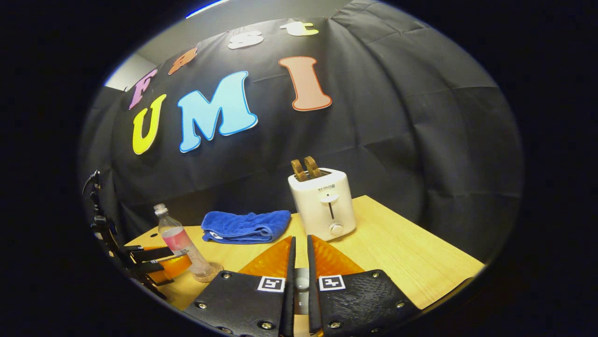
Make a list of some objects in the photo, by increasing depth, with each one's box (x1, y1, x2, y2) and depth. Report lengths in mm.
white toaster: [288, 168, 356, 241], 301 mm
blue towel: [201, 211, 291, 244], 442 mm
blue letter M: [178, 71, 258, 153], 458 mm

